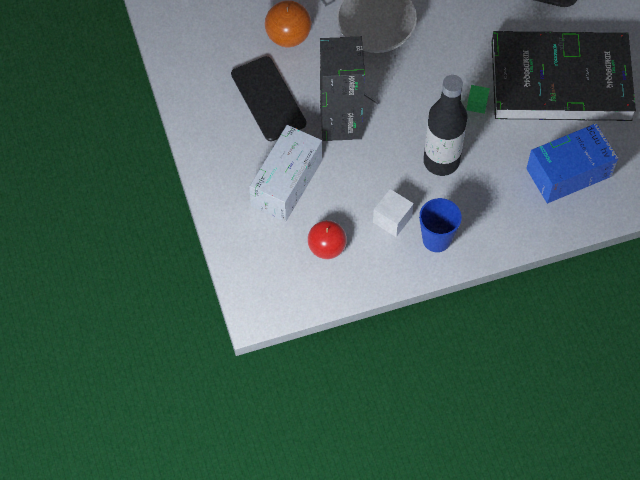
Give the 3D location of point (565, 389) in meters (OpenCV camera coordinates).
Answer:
(0.504, 0.307, 3.021)

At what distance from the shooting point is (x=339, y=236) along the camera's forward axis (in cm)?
228.5

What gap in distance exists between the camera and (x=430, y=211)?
2.30m

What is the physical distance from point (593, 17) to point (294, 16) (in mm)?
520

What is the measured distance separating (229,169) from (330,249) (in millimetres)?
239

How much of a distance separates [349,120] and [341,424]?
2.759 feet

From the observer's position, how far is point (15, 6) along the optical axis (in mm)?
3451

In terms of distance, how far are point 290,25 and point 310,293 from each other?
0.47 metres

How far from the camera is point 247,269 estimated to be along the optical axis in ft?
7.60

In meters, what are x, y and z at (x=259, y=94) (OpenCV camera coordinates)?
(-0.101, -0.243, 2.452)

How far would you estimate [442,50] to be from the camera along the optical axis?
250.1 cm

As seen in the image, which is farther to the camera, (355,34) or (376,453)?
(376,453)

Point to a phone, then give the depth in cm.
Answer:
(268, 97), 244.9 cm

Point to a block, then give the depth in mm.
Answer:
(477, 99), 2420 mm

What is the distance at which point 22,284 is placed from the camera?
123.18 inches

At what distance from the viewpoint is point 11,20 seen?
343.3cm

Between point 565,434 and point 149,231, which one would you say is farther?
point 149,231

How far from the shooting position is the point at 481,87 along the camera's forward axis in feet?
7.97
